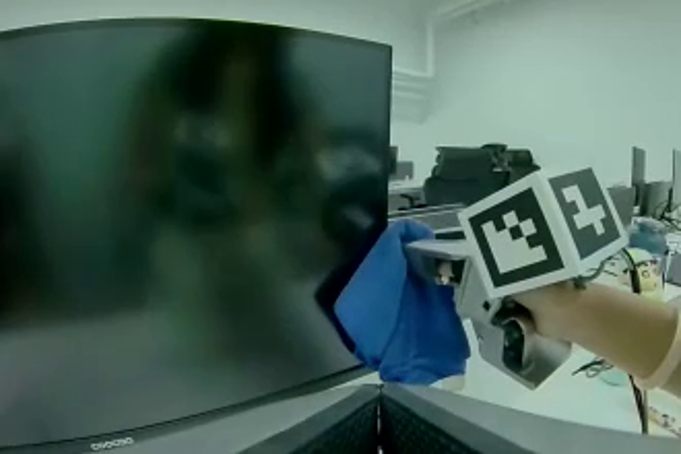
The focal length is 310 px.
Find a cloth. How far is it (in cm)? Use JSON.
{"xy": [399, 302], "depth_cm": 29.7}
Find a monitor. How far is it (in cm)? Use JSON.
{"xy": [91, 228], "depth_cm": 17.8}
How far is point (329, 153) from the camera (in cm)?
26.7
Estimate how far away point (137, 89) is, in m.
0.18
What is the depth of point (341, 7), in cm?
285.4
